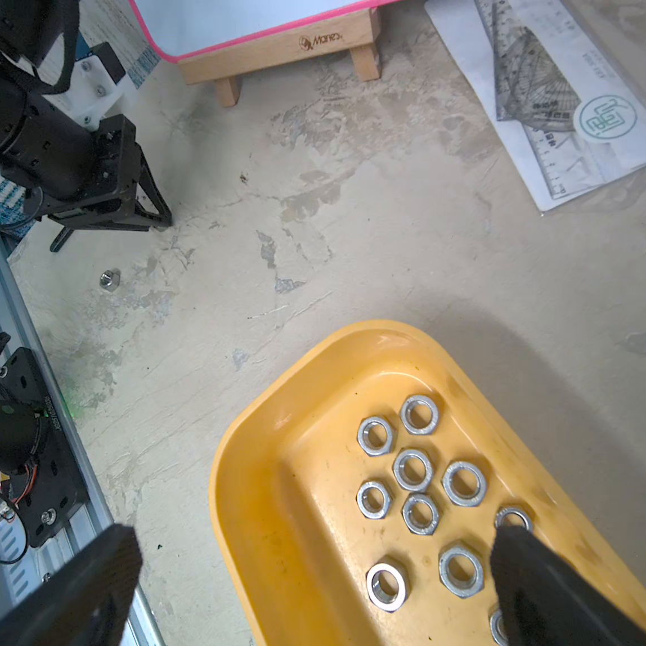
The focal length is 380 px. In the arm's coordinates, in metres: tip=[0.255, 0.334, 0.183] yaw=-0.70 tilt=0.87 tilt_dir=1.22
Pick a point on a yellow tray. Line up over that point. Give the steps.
Yellow tray: pixel (300, 544)
Where the gripper would land: (410, 508)
Gap right in the picture ≈ -0.077 m
Gap up in the picture ≈ -0.025 m
Picture right, in the arm's axes = (cos(yaw), sin(yaw)) = (cos(-0.70), sin(-0.70)) = (0.765, -0.644)
Picture up, in the arm's axes = (-sin(yaw), cos(yaw)) = (0.644, 0.765)
Move = gap right × picture right + gap up × picture up = -0.077 × (0.765, -0.644) + (-0.025) × (0.644, 0.765) = (-0.075, 0.030) m
Goal = tip + move = (0.255, 0.334) + (-0.075, 0.030) = (0.180, 0.364) m
Distance to move = √((-0.075)² + 0.030²) = 0.081 m
Lined up before moving (within 0.02 m)? 0.081 ≥ 0.02, so no
